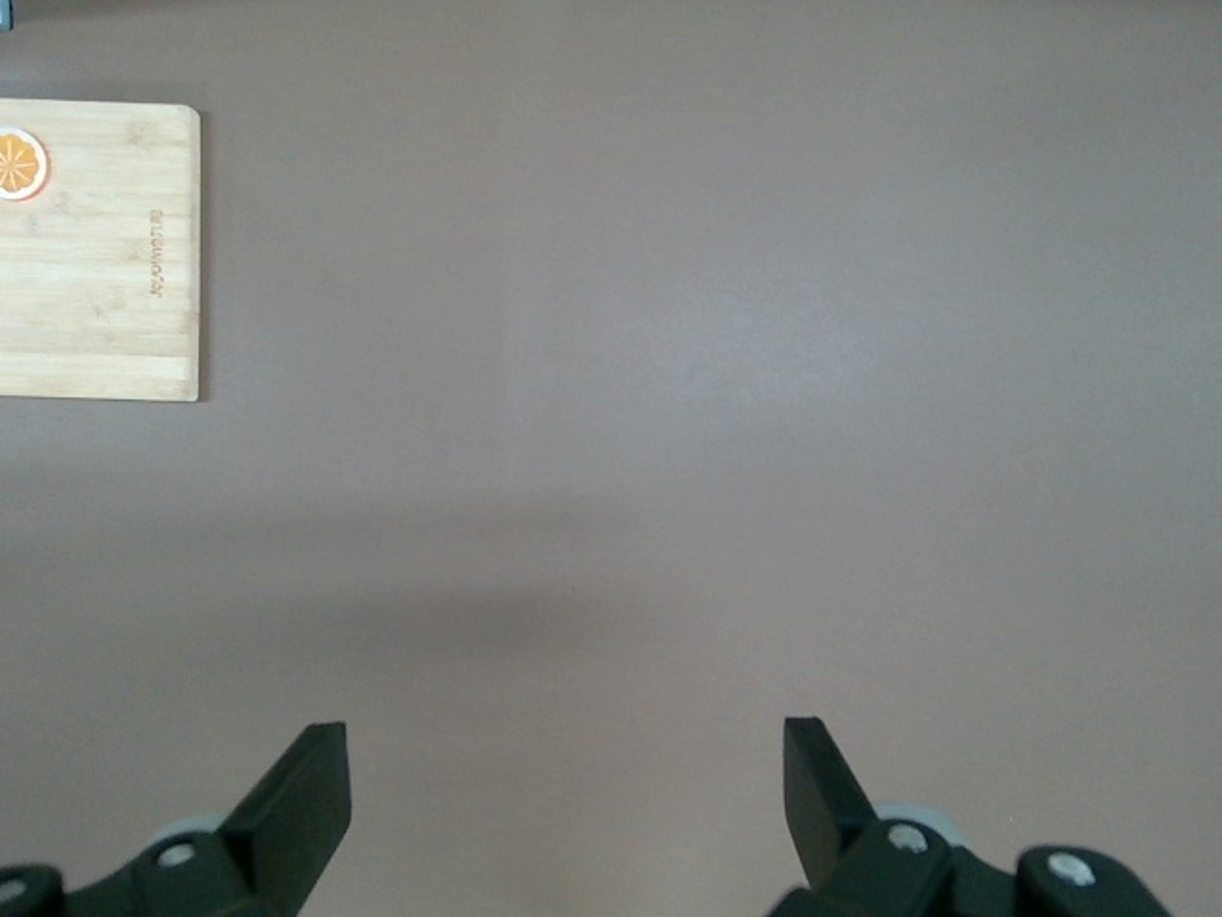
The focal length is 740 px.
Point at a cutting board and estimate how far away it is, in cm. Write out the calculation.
Pixel: (100, 176)
Endpoints: (100, 104), (100, 398)
Apparent size = 398 - 104 = 294 px
Real size: about 23.6 cm
Distance = focal length * real size / apparent size = 740 * 23.6 / 294 = 59.4 cm
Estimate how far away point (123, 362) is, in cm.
60.4
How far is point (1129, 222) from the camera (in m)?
0.590
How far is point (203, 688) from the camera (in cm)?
63.5
